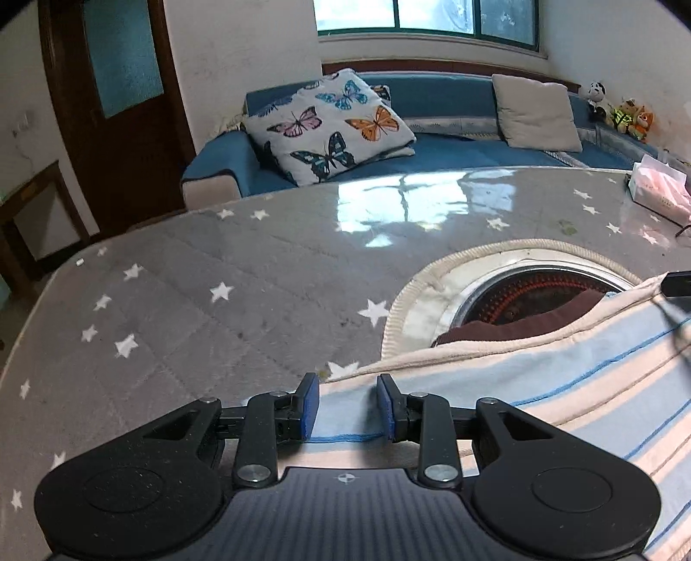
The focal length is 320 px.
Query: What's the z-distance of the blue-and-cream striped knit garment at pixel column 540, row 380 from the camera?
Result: 17.4 centimetres
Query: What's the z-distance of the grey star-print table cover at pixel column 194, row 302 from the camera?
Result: 25.9 centimetres
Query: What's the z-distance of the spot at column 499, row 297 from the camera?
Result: 23.8 centimetres
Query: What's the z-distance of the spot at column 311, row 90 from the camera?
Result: 123.1 centimetres
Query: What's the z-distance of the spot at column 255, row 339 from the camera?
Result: 22.5 centimetres
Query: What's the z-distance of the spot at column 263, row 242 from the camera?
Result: 31.5 centimetres
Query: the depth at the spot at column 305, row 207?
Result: 36.0 centimetres
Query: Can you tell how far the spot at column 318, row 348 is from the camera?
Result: 21.5 centimetres
